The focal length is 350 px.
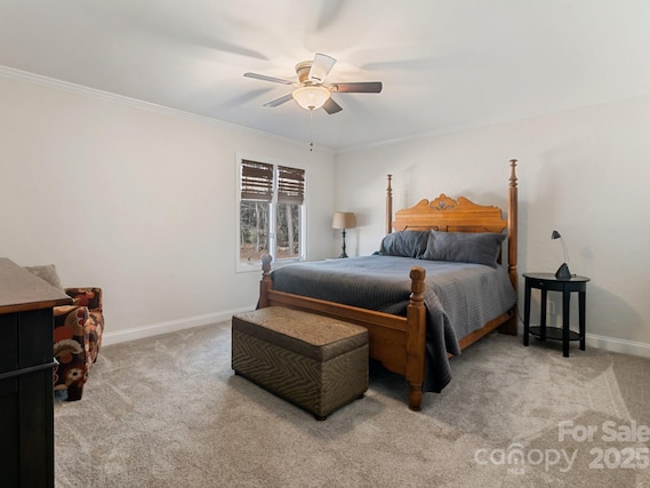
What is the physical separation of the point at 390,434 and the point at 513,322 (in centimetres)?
248

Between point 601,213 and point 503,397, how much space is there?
2172mm

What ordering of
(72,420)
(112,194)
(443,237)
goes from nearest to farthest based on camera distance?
1. (72,420)
2. (112,194)
3. (443,237)

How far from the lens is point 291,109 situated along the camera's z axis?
3.72 m

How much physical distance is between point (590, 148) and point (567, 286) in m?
1.39

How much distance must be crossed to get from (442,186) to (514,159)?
2.77 ft

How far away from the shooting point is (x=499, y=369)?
9.60ft

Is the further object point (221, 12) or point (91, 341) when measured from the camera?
point (91, 341)

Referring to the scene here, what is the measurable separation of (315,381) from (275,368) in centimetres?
37

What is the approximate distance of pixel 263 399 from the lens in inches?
92.0

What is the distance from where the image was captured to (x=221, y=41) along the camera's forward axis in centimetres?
237

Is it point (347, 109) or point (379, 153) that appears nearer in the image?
point (347, 109)

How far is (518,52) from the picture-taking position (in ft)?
8.36

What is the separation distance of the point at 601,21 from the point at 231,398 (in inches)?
129

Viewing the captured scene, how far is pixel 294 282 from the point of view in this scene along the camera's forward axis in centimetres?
311

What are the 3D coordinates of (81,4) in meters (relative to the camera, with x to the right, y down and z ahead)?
(-1.39, -1.37, 1.97)

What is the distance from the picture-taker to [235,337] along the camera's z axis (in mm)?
2646

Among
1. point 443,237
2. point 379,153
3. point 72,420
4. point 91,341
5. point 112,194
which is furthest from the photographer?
point 379,153

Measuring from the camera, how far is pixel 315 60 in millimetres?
2287

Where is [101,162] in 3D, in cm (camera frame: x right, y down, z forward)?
(-212, -77, 326)

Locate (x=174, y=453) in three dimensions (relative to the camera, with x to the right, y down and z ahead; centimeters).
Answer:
(-77, 107, 178)

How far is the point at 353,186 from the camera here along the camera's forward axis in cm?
546

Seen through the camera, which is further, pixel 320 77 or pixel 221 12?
pixel 320 77
